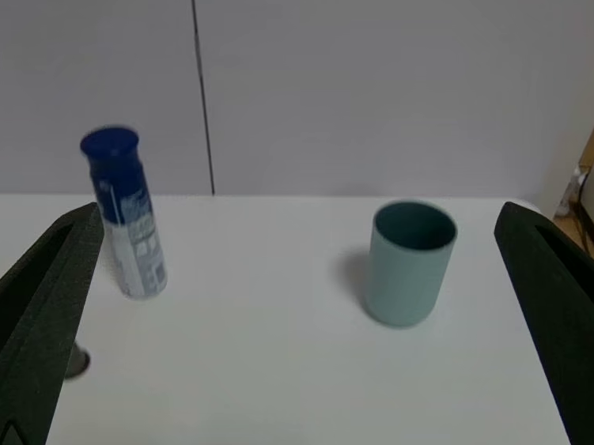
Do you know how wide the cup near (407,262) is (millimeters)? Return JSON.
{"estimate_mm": 65}
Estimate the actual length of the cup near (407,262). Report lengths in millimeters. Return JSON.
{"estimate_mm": 118}
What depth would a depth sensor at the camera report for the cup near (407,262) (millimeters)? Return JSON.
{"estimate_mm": 422}
